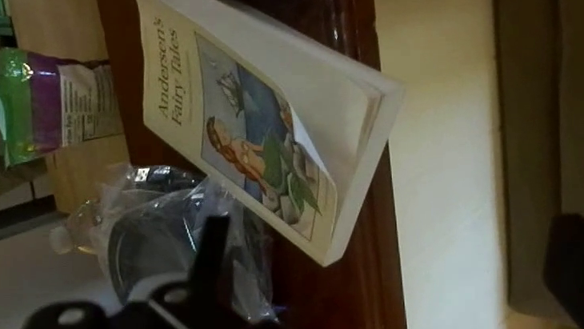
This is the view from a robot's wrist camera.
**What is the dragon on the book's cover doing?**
The cover shows a mermaid, not a dragon, and she is sitting on rocks by the water.

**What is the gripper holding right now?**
Nothing that can be seen.

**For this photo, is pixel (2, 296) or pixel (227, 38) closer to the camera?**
pixel (227, 38)

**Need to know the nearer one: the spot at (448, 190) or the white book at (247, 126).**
the white book

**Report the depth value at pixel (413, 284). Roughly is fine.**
23 in

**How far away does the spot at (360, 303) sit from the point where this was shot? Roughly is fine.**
15 in

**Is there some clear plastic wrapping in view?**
Yes, there is clear plastic around a dark item.

